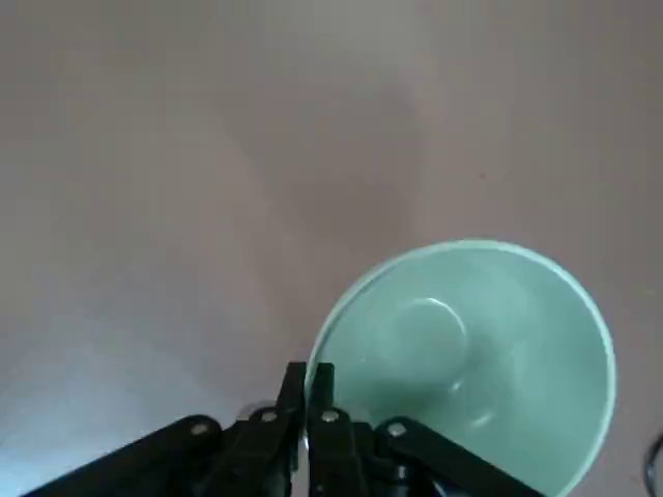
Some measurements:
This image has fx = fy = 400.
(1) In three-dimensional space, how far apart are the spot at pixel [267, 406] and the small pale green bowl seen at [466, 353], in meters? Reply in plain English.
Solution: The actual distance between the spot at pixel [267, 406] and the small pale green bowl seen at [466, 353] is close to 0.11 meters.
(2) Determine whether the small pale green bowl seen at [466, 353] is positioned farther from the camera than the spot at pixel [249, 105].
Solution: no
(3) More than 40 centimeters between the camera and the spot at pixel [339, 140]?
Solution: no
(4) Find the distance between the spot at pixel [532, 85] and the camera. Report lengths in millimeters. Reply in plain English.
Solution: The distance from the camera to the spot at pixel [532, 85] is 266 millimeters.
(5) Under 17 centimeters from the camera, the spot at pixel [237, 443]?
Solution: yes
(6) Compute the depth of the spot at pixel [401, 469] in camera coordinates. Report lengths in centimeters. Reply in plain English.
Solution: The distance between the lens and the spot at pixel [401, 469] is 10 centimeters.
